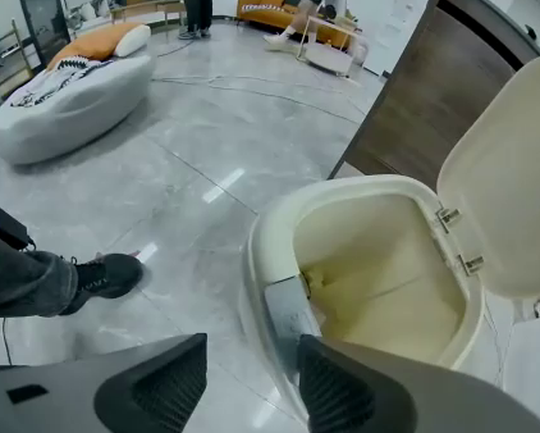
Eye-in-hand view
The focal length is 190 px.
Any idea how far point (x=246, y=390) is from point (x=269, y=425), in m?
about 0.115 meters
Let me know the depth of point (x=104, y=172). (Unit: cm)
about 59.5 centimeters
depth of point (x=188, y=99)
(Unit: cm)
about 95.0 centimeters
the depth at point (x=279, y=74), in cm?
about 138.9 centimeters
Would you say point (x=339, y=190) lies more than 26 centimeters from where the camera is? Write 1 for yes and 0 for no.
0
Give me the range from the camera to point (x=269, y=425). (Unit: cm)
about 31.1 centimeters
